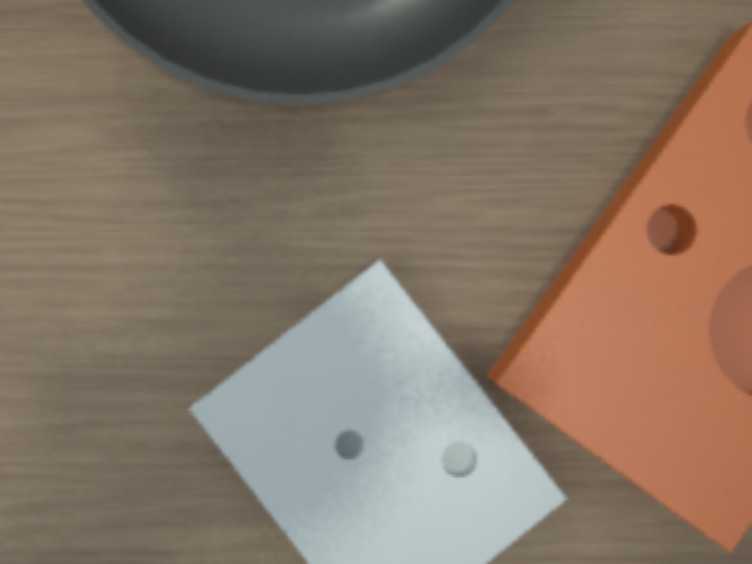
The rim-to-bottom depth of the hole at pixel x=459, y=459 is 0.5 centimetres.
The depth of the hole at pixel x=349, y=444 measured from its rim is 0.5 centimetres.
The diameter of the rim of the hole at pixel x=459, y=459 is 1.2 centimetres.
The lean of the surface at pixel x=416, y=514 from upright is 90°.
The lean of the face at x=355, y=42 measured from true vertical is 57°.
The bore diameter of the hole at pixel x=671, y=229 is 1.7 centimetres.
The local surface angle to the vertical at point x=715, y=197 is 90°.
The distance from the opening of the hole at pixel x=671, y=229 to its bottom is 1.4 centimetres.
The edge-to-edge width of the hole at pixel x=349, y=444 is 1.0 centimetres.
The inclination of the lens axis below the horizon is 87°.
